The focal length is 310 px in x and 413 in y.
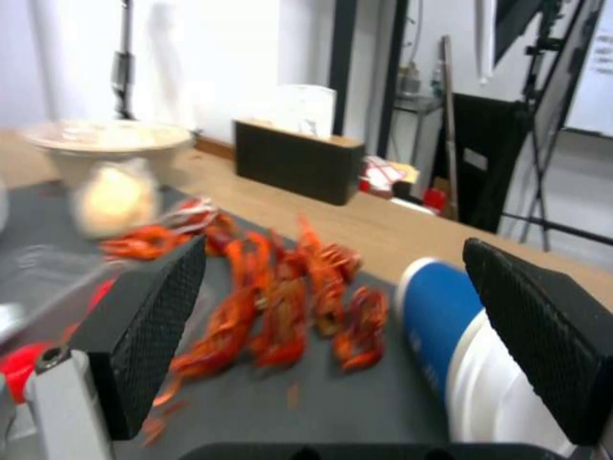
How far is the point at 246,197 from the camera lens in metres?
0.514

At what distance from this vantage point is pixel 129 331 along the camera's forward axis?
2.98 inches

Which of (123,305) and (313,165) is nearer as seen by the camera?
(123,305)

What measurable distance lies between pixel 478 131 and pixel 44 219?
2370 mm

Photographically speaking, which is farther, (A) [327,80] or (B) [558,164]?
(B) [558,164]

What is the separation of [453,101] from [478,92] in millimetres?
201

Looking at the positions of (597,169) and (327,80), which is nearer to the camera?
(327,80)

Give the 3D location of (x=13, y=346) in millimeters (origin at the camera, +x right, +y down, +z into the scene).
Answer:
(-205, 61, 212)

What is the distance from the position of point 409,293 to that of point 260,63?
49.5 centimetres

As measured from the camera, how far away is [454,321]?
0.201 meters

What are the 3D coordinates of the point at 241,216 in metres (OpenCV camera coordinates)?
(-0.097, -0.014, 0.447)

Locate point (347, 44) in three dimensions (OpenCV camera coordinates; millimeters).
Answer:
(89, -316, 698)

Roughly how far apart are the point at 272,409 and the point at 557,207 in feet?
8.317

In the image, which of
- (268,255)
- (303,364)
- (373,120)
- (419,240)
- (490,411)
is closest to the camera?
(490,411)

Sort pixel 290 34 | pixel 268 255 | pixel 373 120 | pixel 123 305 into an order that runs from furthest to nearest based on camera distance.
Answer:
pixel 373 120
pixel 290 34
pixel 268 255
pixel 123 305

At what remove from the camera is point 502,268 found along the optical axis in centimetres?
9.9

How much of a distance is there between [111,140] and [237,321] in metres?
0.408

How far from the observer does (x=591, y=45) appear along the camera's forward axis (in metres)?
1.680

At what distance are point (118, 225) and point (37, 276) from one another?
0.272ft

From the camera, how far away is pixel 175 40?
728 millimetres

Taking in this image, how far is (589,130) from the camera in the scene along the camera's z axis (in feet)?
5.773

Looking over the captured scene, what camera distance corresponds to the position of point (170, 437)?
0.186m

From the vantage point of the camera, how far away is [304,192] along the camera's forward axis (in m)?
0.544
